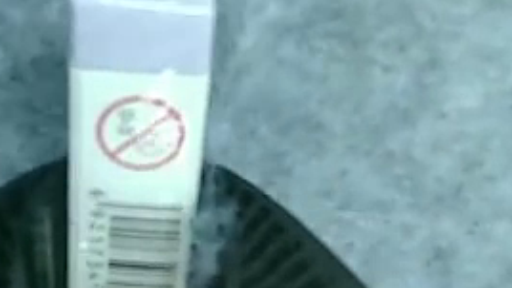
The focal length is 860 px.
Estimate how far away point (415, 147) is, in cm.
12.6
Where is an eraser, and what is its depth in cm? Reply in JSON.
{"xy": [142, 75], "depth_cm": 9.8}
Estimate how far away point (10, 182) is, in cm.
12.5
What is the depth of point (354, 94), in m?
0.12
